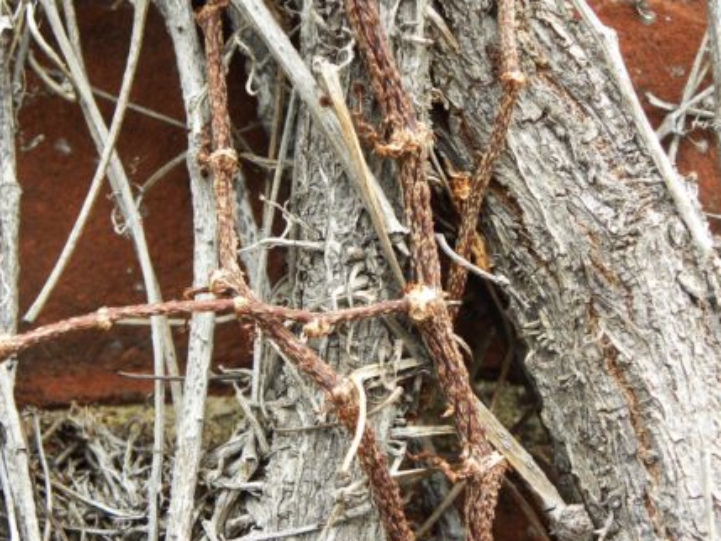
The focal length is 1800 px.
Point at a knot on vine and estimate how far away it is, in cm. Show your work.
Position in the image: (407, 141)
Endpoints: (373, 150), (432, 135)
Apparent span = sqrt((432 - 373)^2 + (150 - 135)^2) = 61 px
Physical span ≈ 1.5 cm
Depth = focal length * physical span / apparent span = 1800 * 1.5 / 61 = 44.3 cm
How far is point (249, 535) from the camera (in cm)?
45.2
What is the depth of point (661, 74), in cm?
49.7
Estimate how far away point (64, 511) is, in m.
0.482
